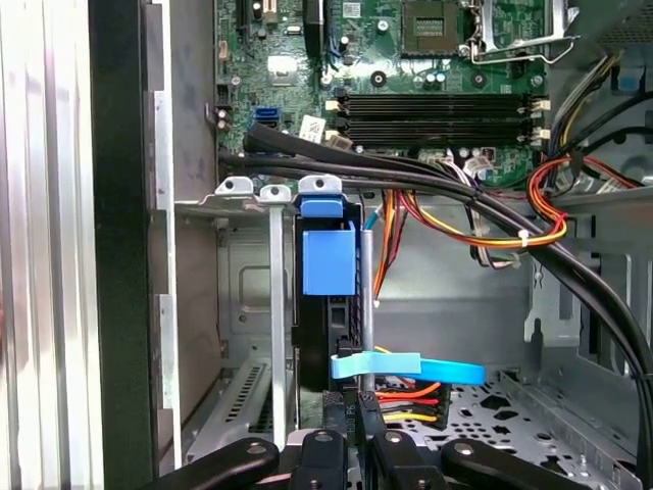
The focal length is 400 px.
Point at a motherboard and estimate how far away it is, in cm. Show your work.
Location: (374, 74)
Opposite edges: (215, 58), (532, 100)
Size in the image = √((532 − 215)² + (100 − 58)²) = 320 px
Real size ≈ 23.2 cm
Distance from the camera = focal length × real size / size in the image = 400 × 23.2 / 320 = 29.0 cm
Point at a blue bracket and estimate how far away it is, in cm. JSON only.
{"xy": [365, 362], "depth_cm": 15.6}
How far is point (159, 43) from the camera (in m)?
0.148
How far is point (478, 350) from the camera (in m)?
0.323
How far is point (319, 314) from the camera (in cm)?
16.6
